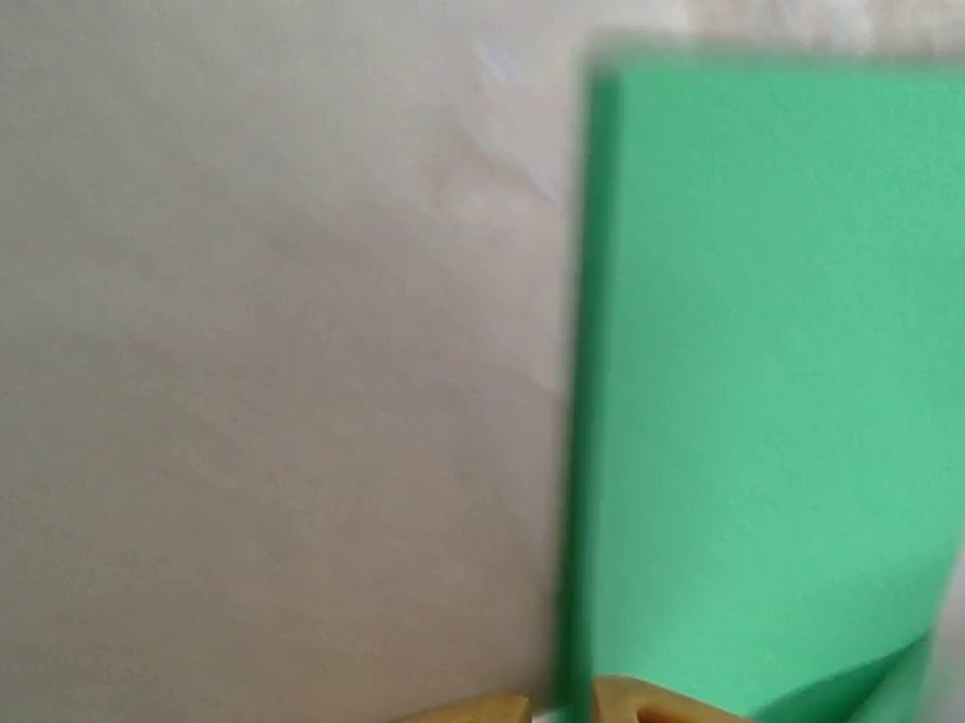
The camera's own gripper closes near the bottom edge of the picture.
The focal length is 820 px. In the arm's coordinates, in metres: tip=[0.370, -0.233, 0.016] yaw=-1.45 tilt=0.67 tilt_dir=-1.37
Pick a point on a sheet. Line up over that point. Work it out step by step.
Sheet: at (825, 379)
Spot straight below the gripper: (538, 706)
Offset right in the picture ≈ 0.046 m
Offset up in the picture ≈ 0.031 m
Picture right, in the arm's axes = (cos(yaw), sin(yaw)) = (cos(-1.45), sin(-1.45)) = (0.121, -0.993)
Picture up, in the arm's axes = (-sin(yaw), cos(yaw)) = (0.993, 0.121)
Move = offset right × picture right + offset up × picture up = 0.046 × (0.121, -0.993) + 0.031 × (0.993, 0.121) = (0.036, -0.042) m
New position = tip + move = (0.370, -0.233) + (0.036, -0.042) = (0.406, -0.275) m
Distance to move = √(0.036² + (-0.042)²) = 0.055 m
Lined up before moving (within 0.02 m)? 0.055 ≥ 0.02, so no
